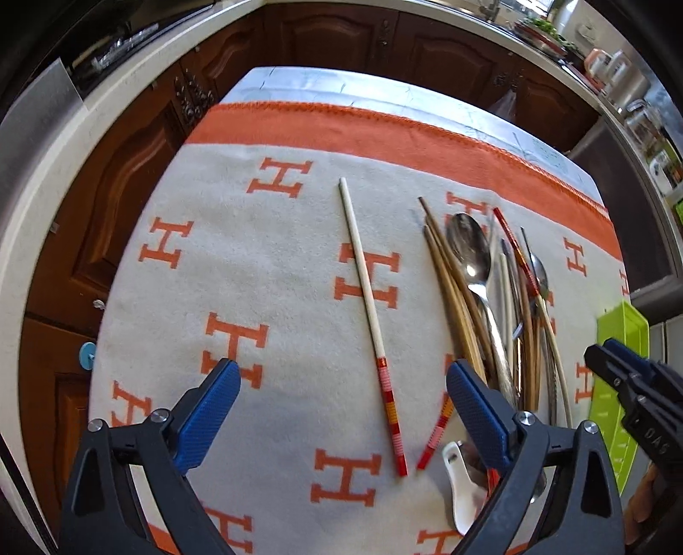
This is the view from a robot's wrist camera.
Which has the lower depth value, the cloth seen at column 264, row 265 or the surface at column 386, row 65?
a. the surface at column 386, row 65
b. the cloth seen at column 264, row 265
=> b
For this photo, is the surface at column 396, row 71 or the white ceramic spoon seen at column 461, row 492 closer to the camera?
a. the surface at column 396, row 71
b. the white ceramic spoon seen at column 461, row 492
=> b
How far from the camera would you say the surface at column 446, row 408 is?
a. 40 centimeters
b. 16 centimeters
c. 25 centimeters
=> b
